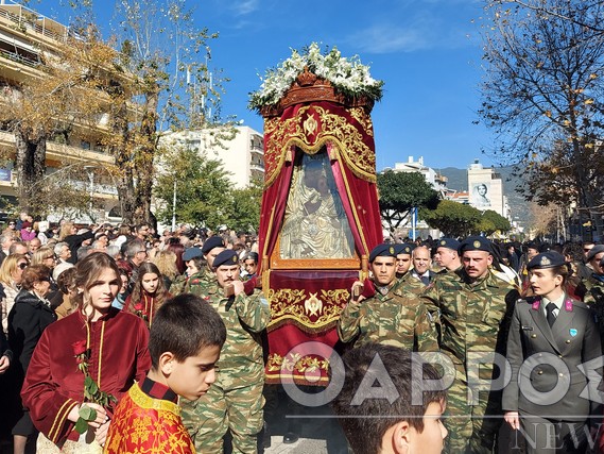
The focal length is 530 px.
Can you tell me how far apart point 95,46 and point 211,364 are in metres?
16.8

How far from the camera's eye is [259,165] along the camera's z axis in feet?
227

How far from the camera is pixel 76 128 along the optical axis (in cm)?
2181

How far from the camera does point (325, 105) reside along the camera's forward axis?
666cm

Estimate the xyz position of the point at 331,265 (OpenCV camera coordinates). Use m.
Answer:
(0.37, 0.48, 6.56)

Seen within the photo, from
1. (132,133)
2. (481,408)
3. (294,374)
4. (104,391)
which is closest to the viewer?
(104,391)

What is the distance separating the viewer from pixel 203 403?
456 cm

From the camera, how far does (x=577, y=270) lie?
7.87 metres

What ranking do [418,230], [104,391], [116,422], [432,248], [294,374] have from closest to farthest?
[116,422]
[104,391]
[294,374]
[432,248]
[418,230]

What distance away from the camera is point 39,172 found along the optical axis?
1897 centimetres

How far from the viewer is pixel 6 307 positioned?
5.32 metres

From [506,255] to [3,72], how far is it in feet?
110

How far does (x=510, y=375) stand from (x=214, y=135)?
15.1 meters

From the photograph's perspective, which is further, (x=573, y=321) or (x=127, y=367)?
(x=573, y=321)

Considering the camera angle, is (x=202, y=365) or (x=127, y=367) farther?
(x=127, y=367)

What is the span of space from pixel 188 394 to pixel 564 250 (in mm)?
9800

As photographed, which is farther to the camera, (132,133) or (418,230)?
(418,230)

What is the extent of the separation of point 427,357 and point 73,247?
7952 mm

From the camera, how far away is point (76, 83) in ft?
56.9

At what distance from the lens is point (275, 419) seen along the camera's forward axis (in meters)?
6.50

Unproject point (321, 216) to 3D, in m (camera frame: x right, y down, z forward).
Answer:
(0.25, -0.14, 6.87)

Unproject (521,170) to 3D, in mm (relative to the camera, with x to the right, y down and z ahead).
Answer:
(7529, -1927, 18055)

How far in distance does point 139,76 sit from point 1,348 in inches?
558
